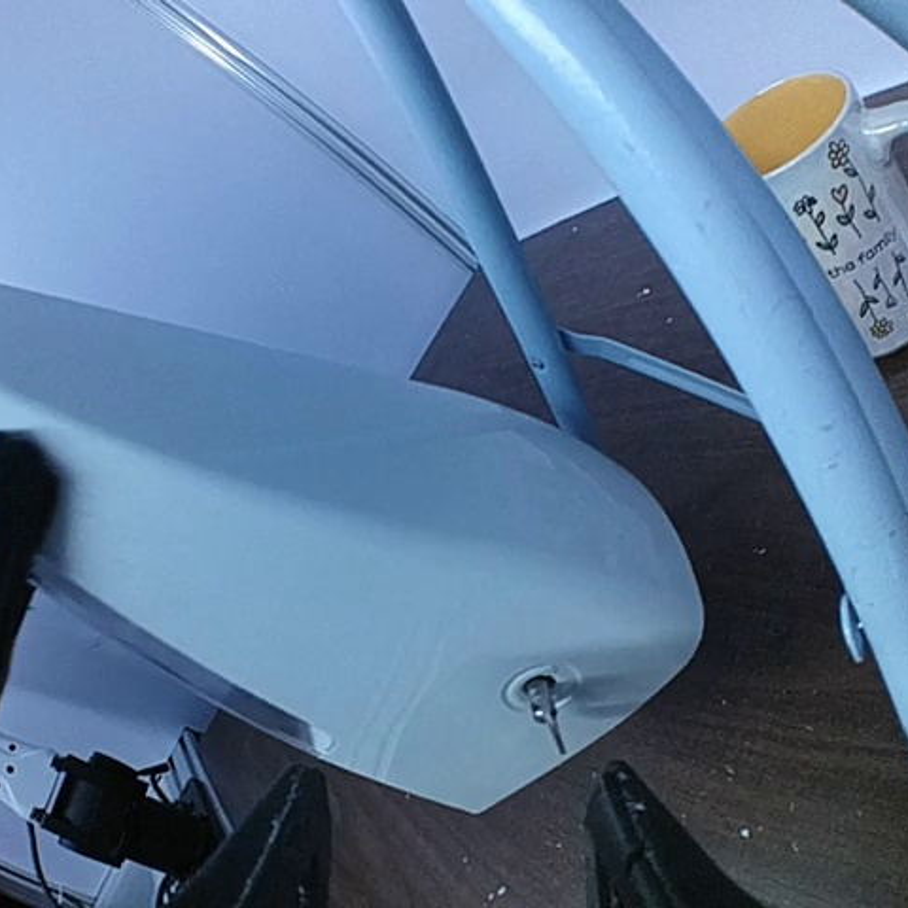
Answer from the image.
Q: left shift needed to align gripper with the mug?
A: nope
Q: need the TCP aimed at the mug, camera frame up or down? Tell me briefly.
A: Shift up, then it points at the mug.
Q: how far forward along the gripper's pointing direction is the mug relative to the finger tips
Tell me briefly.
A: That'd be 16.7 cm.
